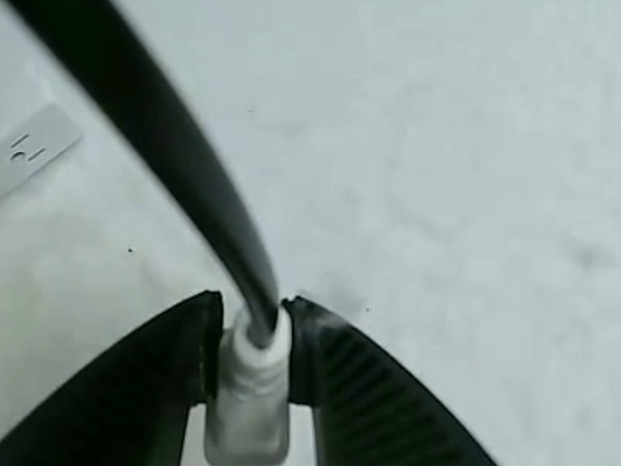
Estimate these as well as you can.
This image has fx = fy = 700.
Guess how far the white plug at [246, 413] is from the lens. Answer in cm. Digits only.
13
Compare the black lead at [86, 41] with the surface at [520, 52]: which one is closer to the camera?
black lead at [86, 41]
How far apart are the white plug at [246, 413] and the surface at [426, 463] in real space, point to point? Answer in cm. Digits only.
4
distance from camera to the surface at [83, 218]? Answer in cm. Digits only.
24
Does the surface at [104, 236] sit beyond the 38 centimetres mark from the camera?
no
